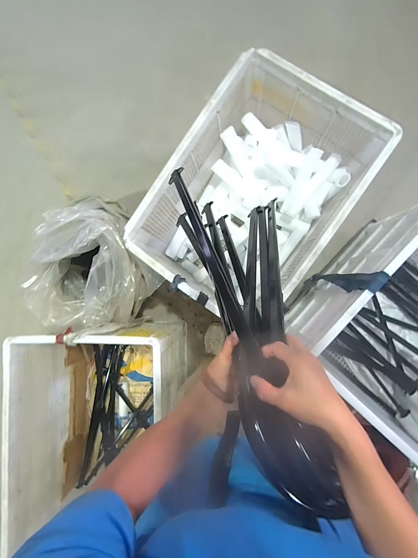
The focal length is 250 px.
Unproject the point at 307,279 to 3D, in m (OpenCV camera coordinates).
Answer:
(0.508, 0.001, 1.292)

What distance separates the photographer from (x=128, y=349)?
133.8cm

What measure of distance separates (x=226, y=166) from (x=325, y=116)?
1.339ft

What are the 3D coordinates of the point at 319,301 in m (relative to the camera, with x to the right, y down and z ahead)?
(0.448, 0.092, 1.016)

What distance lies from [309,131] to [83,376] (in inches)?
61.19

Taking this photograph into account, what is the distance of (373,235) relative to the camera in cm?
104.1

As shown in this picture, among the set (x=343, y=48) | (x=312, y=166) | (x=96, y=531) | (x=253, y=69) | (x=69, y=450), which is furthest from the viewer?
(x=343, y=48)

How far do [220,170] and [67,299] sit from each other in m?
0.88

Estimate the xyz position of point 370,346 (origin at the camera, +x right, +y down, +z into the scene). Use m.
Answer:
(0.738, 0.306, 1.141)

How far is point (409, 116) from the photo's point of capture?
4.507 feet

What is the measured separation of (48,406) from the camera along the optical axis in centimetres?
107.1

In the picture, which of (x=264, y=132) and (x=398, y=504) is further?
(x=264, y=132)

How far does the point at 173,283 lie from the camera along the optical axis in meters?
0.83

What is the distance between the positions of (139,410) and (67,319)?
654 millimetres

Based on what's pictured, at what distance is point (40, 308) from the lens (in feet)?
3.33

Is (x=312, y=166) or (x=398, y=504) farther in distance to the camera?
(x=312, y=166)

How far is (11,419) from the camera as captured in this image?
899 millimetres

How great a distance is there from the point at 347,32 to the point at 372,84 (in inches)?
11.01

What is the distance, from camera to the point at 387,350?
1130 millimetres

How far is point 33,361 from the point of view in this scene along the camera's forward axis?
3.287 ft

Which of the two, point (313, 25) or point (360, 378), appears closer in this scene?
point (360, 378)

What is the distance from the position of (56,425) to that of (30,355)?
384 millimetres

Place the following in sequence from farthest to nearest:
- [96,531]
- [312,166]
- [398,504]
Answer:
[312,166], [398,504], [96,531]
